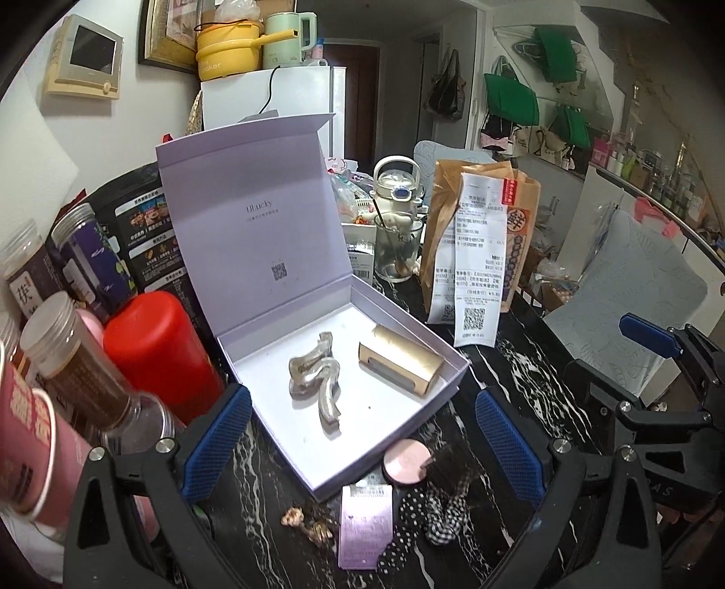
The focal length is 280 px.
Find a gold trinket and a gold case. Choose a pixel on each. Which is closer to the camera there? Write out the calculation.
Gold trinket: at (321, 534), depth ≈ 18.4 cm
Gold case: at (399, 363), depth ≈ 31.9 cm
Depths: 18.4 < 31.9
Answer: gold trinket
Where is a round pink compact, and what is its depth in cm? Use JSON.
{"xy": [406, 460], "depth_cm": 24.8}
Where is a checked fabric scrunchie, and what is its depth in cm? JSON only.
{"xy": [435, 512], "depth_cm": 20.2}
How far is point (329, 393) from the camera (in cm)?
28.9
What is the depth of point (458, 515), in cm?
20.1
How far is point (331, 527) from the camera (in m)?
0.203
